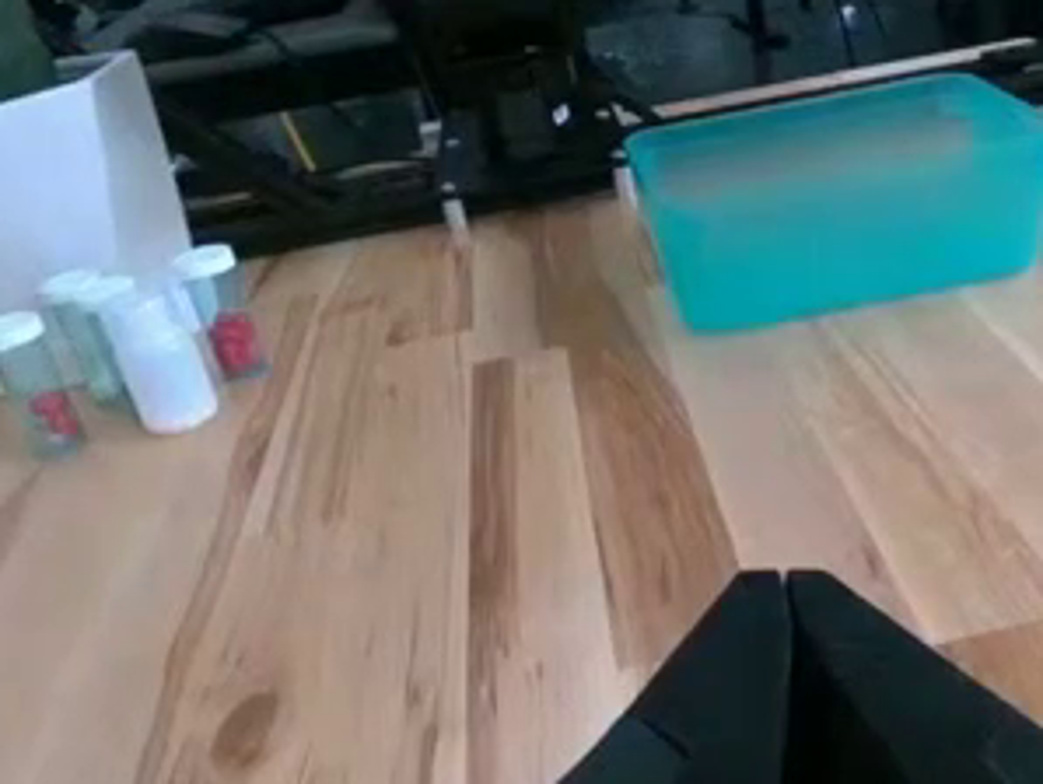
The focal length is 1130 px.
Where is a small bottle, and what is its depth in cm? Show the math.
Location: (8, 337)
Edge pixels: (1, 315), (69, 453)
Size in pixels = sqrt((69 - 1)^2 + (453 - 315)^2) = 154 px
True size ≈ 6.4 cm
Depth = focal length * true size / size in pixels = 1130 * 6.4 / 154 = 47.0 cm
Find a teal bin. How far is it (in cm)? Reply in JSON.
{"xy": [841, 197], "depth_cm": 48.1}
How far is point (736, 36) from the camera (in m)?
3.392
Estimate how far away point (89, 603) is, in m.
0.387
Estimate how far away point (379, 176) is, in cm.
71.1
